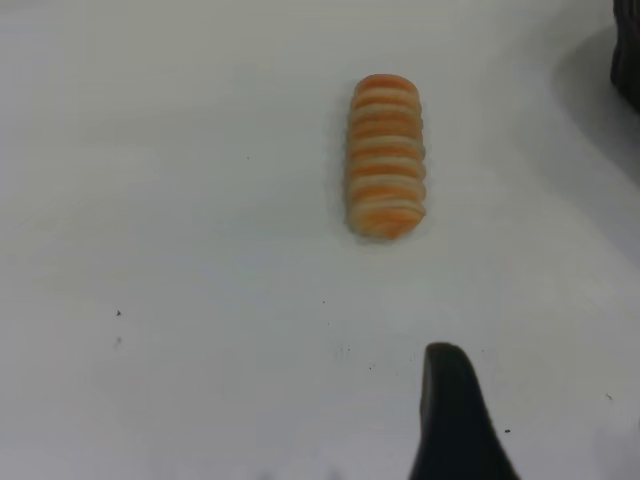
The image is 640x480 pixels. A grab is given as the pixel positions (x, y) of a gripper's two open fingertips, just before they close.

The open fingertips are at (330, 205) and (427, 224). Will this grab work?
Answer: No

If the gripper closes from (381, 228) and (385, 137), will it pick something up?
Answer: No

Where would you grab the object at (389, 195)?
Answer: [[333, 161], [433, 164]]

